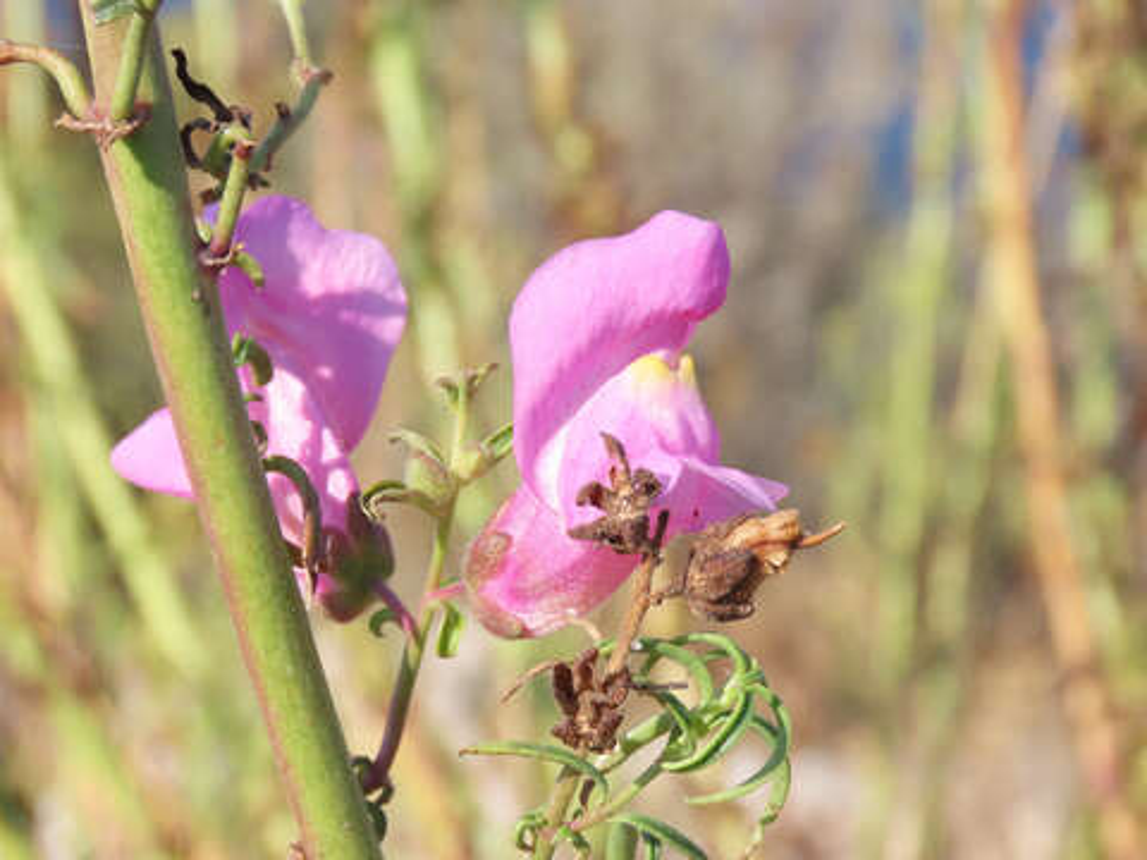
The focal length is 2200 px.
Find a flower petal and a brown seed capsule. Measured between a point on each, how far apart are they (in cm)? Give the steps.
Flower petal: pixel (605, 321), depth ≈ 16.3 cm
Brown seed capsule: pixel (741, 562), depth ≈ 15.0 cm
Offset across the image ≈ 1.9 cm
Depth offset = 16.3 - 15.0 = 1.3 cm
Total distance = sqrt(offset across the image^2 + depth offset^2) = sqrt(1.9^2 + 1.3^2) = 2.3 cm
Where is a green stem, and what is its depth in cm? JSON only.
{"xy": [426, 617], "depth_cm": 16.7}
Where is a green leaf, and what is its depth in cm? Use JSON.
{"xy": [543, 758], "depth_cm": 15.7}
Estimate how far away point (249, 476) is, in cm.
14.9
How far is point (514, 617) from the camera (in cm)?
17.1
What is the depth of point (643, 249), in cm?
16.1
